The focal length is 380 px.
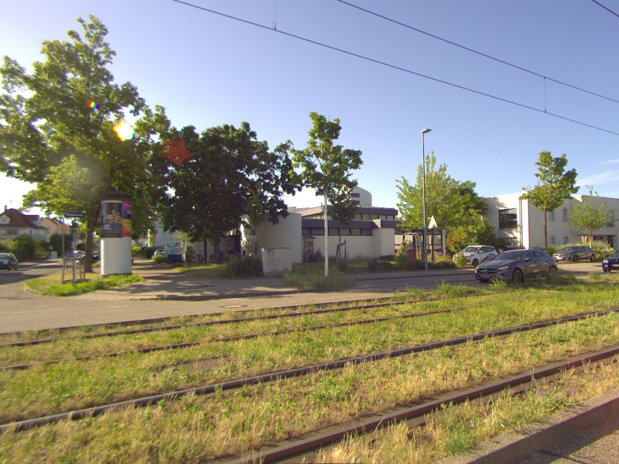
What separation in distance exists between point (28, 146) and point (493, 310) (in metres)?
23.8

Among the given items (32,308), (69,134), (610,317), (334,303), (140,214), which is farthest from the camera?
(140,214)

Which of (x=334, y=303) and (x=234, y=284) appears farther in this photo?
(x=234, y=284)

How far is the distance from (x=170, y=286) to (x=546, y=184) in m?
21.8

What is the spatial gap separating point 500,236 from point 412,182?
21774 mm

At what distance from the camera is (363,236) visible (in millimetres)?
35191

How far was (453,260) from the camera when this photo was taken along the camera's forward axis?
25.5 m

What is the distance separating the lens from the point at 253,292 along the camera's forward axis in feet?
44.6

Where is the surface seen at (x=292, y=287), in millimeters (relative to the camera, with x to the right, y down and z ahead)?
(-601, 1961, 14072)

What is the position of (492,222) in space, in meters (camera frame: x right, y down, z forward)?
(23.10, -1.21, 46.76)

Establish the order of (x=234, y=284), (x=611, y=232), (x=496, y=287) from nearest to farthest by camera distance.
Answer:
(x=496, y=287), (x=234, y=284), (x=611, y=232)

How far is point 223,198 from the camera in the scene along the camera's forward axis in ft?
73.2

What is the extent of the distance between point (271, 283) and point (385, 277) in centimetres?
602

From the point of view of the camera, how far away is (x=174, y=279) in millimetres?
17199

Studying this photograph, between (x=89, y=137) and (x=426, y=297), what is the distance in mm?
20852

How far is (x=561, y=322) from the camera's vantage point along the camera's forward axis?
6693 millimetres

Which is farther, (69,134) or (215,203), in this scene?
(69,134)

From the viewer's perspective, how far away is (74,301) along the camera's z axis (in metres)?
12.5

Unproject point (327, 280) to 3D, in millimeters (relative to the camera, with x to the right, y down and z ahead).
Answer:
(718, 1852, 15250)

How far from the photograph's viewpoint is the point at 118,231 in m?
19.5

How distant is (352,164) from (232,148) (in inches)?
543

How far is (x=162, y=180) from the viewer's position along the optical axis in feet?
77.0

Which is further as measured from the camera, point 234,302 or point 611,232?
point 611,232
